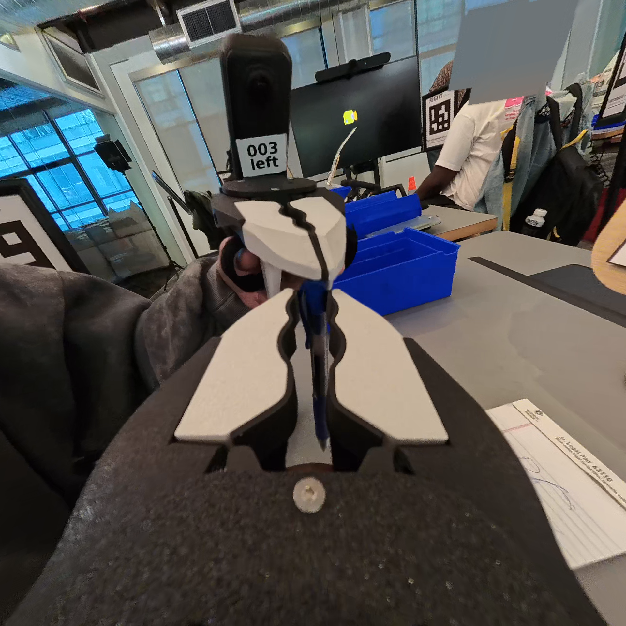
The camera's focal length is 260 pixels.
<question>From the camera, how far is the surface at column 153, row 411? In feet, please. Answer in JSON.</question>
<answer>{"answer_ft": 0.2}</answer>
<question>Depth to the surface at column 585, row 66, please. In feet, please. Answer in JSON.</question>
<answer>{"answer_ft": 13.4}</answer>
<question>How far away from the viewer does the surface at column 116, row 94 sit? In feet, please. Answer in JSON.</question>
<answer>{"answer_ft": 12.4}</answer>
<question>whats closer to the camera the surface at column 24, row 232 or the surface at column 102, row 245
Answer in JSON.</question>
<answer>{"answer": "surface at column 24, row 232"}</answer>
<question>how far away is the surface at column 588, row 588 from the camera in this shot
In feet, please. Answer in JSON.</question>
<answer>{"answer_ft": 0.6}</answer>
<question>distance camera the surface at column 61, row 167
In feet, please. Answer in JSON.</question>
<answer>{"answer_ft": 13.0}</answer>
